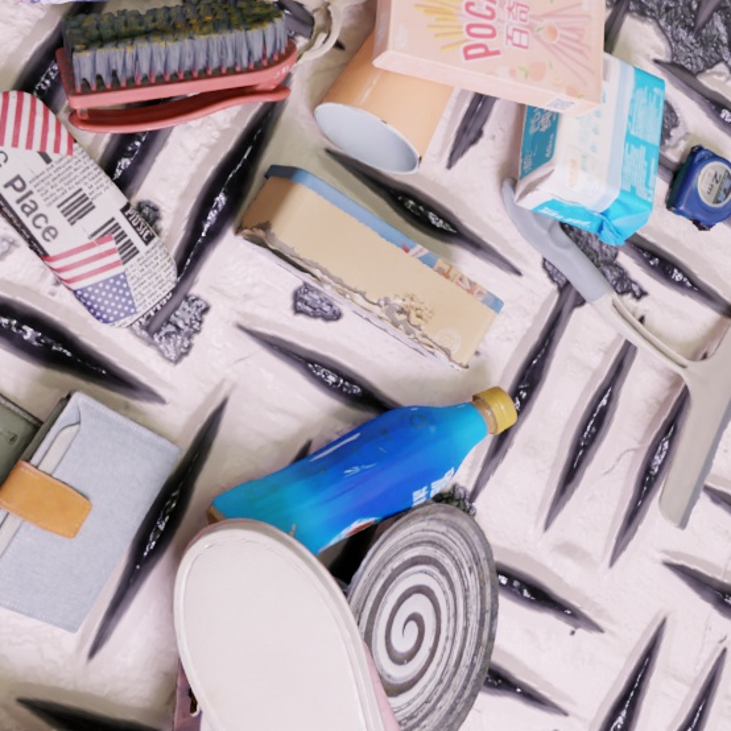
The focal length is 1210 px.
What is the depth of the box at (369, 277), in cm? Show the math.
Edge pixels: (257, 191), (482, 341)
Real span ~ 17.5 cm
Apparent span = sqrt((482 - 257)**2 + (341 - 191)**2) = 270 px
Depth = focal length * real span / apparent span = 1210 * 17.5 / 270 = 78.4 cm
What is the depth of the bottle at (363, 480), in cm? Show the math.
Edge pixels: (238, 520), (503, 389)
Real span ~ 19.6 cm
Apparent span = sqrt((503 - 238)**2 + (520 - 389)**2) = 296 px
Depth = focal length * real span / apparent span = 1210 * 19.6 / 296 = 80.1 cm
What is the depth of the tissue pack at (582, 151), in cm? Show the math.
Edge pixels: (608, 54), (608, 245)
Real span ~ 13.5 cm
Apparent span = 245 - 54 = 191 px
Depth = focal length * real span / apparent span = 1210 * 13.5 / 191 = 85.5 cm
